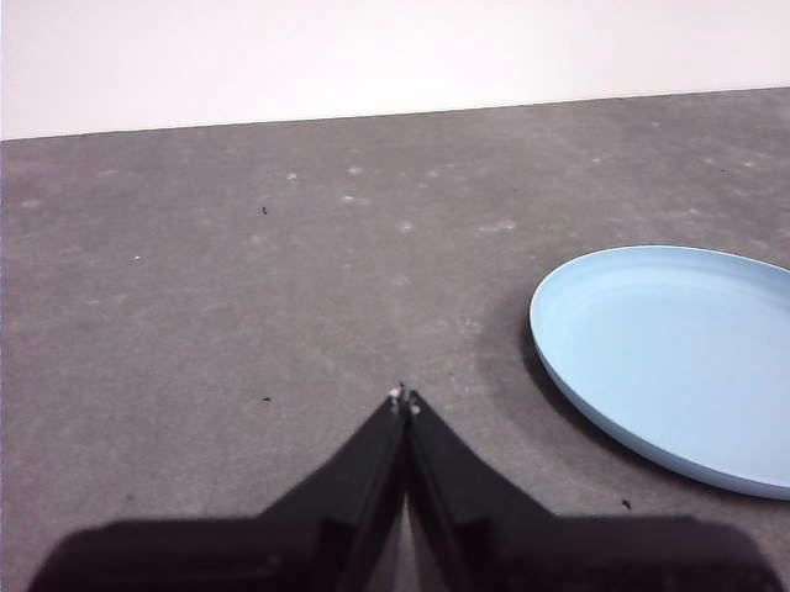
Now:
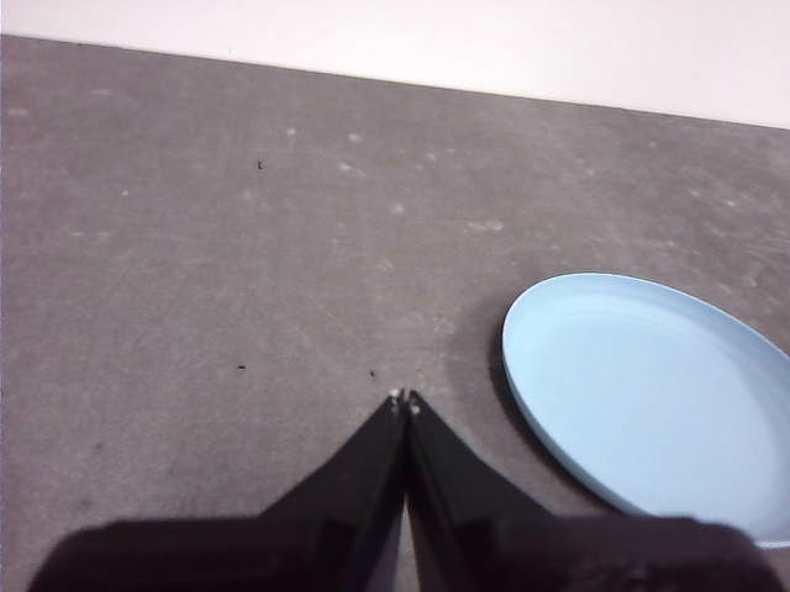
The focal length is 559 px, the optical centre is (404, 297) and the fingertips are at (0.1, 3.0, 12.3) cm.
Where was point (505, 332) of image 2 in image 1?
[532, 321]
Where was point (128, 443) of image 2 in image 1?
[159, 490]
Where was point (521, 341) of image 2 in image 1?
[551, 326]
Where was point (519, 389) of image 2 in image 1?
[559, 374]
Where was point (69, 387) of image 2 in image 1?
[96, 445]
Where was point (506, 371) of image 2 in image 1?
[542, 359]
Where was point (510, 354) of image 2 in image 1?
[542, 342]
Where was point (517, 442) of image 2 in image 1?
[567, 428]
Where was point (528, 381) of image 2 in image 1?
[565, 364]
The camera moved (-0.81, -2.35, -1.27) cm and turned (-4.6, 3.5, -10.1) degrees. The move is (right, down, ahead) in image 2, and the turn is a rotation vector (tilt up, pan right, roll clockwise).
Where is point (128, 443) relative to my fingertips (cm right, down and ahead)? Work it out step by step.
Same point in image 1: (159, 490)
Lens distortion: small
Without the rotation = (159, 490) rotated by (4.6, -3.5, 10.1) degrees = (96, 397)
Shift in y = 397 − 443 = -46 px
Pixels from centre = 397 − 297 = 100 px
Depth = (focal length × move down − pixels from centre × move ahead) ÷ shift = (559 × (-2.35) − 100 × (-1.27)) ÷ (-46) = (-1313.65 − (-127)) ÷ (-46) = -1186.65 ÷ (-46) = 25.8 cm
Right of the camera = (x − centre x) × depth ÷ focal length = (128 − 404) × 25.8 ÷ 559 = -12.7 cm
Down from the camera = (y − centre y) × depth ÷ focal length = (443 − 297) × 25.8 ÷ 559 = 6.7 cm
Offset = (right, down, depth) − fingertips = (-12.7, 6.7, 25.8) − (0.1, 3.0, 12.3) = (-12.8, 3.7, 13.5) cm
Would the fingertips close on that exact spot? no
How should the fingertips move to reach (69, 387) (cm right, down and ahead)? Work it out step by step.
Same point in image 1: (96, 445)
Lens distortion: small
Without the rotation = (96, 445) rotated by (4.6, -3.5, 10.1) degrees = (37, 343)
Shift in y = 343 − 387 = -44 px
Pixels from centre = 343 − 297 = 46 px
Depth = (focal length × move down − pixels from centre × move ahead) ÷ shift = (559 × (-2.35) − 46 × (-1.27)) ÷ (-44) = (-1313.65 − (-58.42)) ÷ (-44) = -1255.23 ÷ (-44) = 28.5 cm
Right of the camera = (x − centre x) × depth ÷ focal length = (69 − 404) × 28.5 ÷ 559 = -17.1 cm
Down from the camera = (y − centre y) × depth ÷ focal length = (387 − 297) × 28.5 ÷ 559 = 4.6 cm
Offset = (right, down, depth) − fingertips = (-17.1, 4.6, 28.5) − (0.1, 3.0, 12.3) = (-17.2, 1.6, 16.2) cm
Would the fingertips close on that exact spot? no
